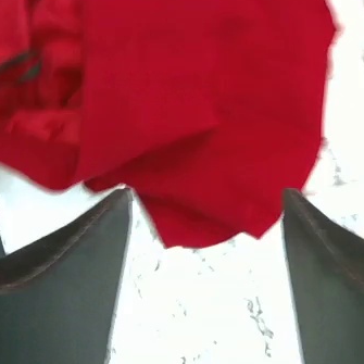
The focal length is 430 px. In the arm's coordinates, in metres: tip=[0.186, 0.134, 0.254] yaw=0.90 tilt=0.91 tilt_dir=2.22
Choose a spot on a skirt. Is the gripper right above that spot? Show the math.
Skirt: at (165, 42)
Where the gripper would land: (135, 168)
Offset right in the picture ~ 0.016 m
Offset up in the picture ~ 0.093 m
Picture right, in the arm's axes = (cos(yaw), sin(yaw)) = (cos(0.90), sin(0.90)) = (0.622, 0.783)
Picture up, in the arm's axes = (-sin(yaw), cos(yaw)) = (-0.783, 0.622)
Move = offset right * picture right + offset up * picture up = 0.016 * (0.622, 0.783) + 0.093 * (-0.783, 0.622) = (-0.063, 0.070) m
New position = tip + move = (0.186, 0.134) + (-0.063, 0.070) = (0.123, 0.204) m
Length of the move = sqrt((-0.063)**2 + 0.070**2) = 0.094 m
Lined up (within 0.02 m)? 0.094 >= 0.02, so no
